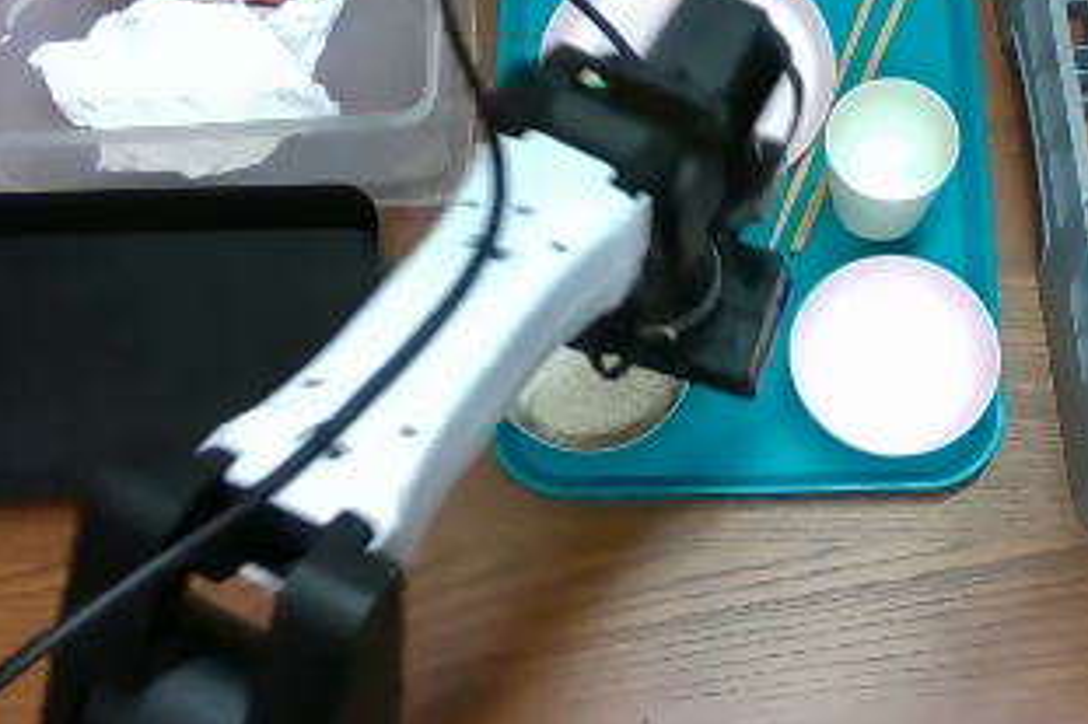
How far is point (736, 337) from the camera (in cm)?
73.6
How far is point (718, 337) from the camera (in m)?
0.74
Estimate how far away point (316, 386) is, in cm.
47.9
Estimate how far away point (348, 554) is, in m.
0.44
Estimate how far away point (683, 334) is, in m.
0.73
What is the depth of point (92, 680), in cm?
46.2
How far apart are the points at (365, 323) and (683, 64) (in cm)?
20.6
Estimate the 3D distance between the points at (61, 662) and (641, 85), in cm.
27.4
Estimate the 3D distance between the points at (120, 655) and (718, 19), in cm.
34.0
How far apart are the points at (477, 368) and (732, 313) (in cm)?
25.5
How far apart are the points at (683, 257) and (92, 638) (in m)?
0.26
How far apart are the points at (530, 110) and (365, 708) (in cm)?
21.5
